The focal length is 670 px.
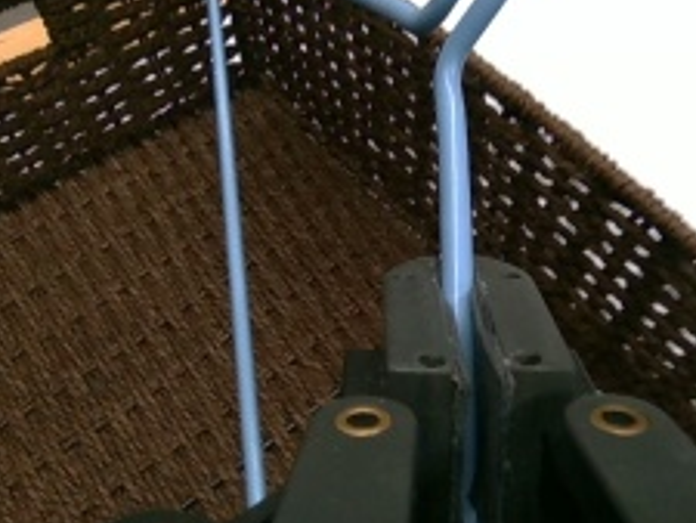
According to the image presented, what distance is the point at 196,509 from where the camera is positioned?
256 millimetres

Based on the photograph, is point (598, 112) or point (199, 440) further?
point (598, 112)

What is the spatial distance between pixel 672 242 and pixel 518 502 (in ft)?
0.428

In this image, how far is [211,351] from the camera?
0.963 ft

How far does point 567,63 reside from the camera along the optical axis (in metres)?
0.393

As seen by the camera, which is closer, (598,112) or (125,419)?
(125,419)

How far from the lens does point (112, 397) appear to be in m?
0.284

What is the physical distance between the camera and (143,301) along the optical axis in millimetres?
309

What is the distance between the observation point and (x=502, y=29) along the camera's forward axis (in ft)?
1.347

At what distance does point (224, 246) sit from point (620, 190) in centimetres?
18.9

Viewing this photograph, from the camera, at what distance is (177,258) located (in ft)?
1.051

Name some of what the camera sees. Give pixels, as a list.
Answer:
- blue hanger [446,122]

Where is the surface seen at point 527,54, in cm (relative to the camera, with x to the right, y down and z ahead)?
(10.7, -12.4, 39.8)

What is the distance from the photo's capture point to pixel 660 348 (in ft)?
0.684

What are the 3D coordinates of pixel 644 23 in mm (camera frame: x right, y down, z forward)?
(185, -149, 411)

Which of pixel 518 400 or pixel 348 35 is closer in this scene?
pixel 518 400

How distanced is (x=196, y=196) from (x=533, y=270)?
0.573ft

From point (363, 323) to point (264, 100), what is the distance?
149mm
